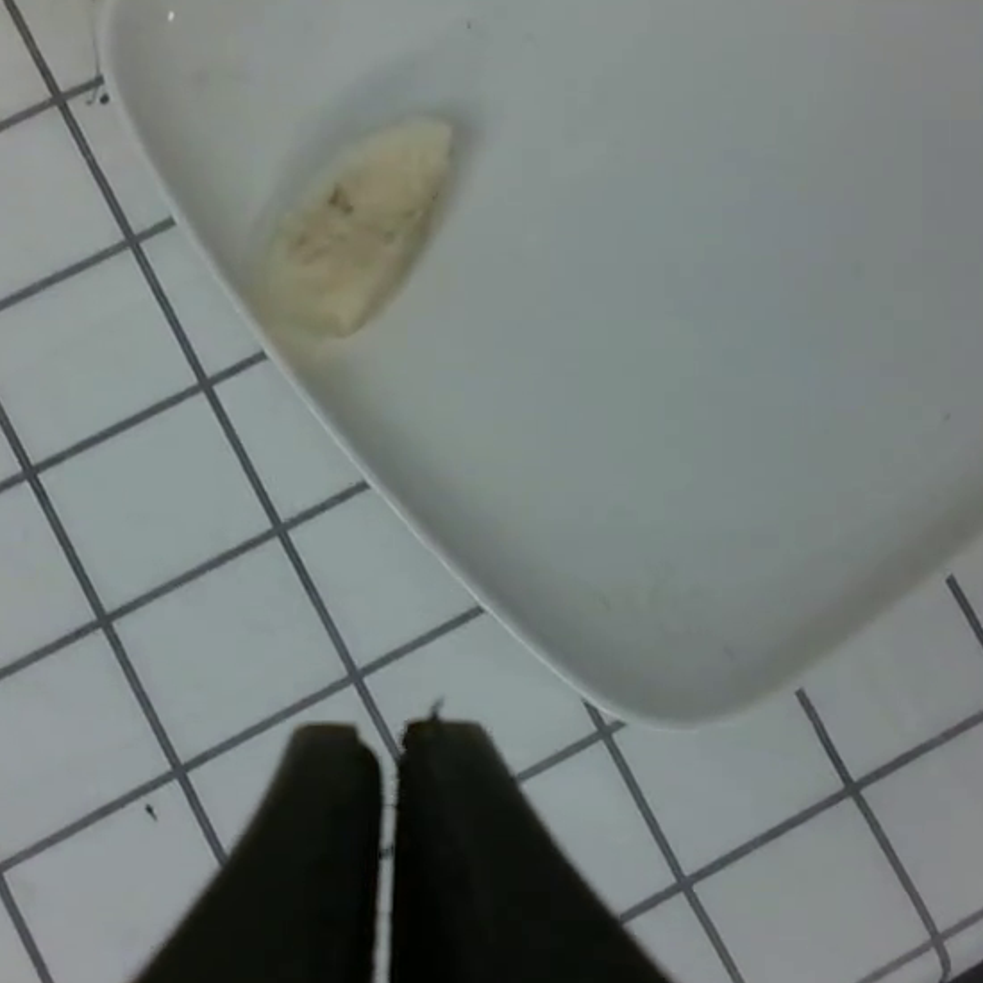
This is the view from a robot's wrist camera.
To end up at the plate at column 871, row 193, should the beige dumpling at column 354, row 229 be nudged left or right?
right

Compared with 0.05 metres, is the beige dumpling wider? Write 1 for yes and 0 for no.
0

